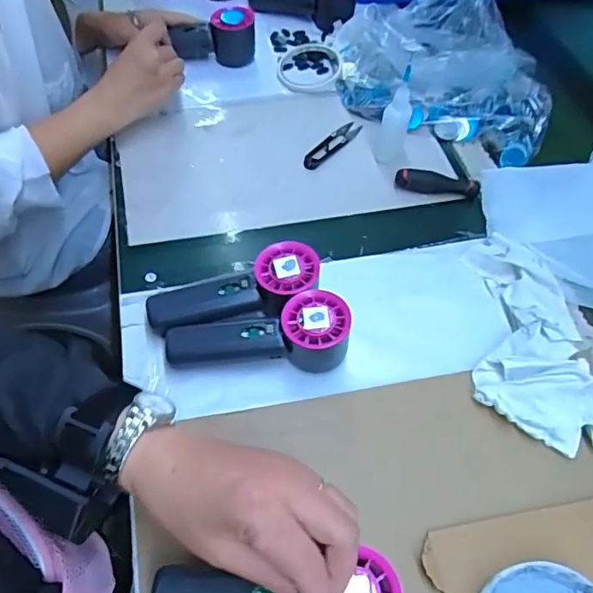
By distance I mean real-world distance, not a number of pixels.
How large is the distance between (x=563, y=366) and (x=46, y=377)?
0.402m

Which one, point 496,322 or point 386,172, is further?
point 386,172

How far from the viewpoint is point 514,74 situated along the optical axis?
70.7cm

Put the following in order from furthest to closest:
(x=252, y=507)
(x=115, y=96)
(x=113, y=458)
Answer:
(x=115, y=96) → (x=113, y=458) → (x=252, y=507)

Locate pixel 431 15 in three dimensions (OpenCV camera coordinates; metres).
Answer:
(0.174, -0.362, 0.709)

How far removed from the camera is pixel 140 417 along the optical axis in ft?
1.008

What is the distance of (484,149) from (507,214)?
0.440ft

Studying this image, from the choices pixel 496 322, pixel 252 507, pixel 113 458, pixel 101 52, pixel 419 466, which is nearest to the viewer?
pixel 252 507

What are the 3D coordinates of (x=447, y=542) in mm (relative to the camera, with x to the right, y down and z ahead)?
(110, 180, 368)

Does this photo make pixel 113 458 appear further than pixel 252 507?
Yes

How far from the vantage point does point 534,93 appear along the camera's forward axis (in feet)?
2.267

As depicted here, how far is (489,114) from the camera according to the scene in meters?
0.657

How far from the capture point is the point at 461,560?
363mm

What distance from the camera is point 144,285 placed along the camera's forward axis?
494mm

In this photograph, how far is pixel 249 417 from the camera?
419mm

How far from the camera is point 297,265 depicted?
451 mm

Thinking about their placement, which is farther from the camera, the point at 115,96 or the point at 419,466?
the point at 115,96

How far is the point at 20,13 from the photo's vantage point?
0.504 m

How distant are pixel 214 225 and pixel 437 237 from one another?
0.238 metres

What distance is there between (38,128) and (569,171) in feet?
1.921

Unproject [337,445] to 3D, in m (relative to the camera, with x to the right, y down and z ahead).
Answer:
(0.034, 0.123, 0.415)

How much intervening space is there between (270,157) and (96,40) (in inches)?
12.77
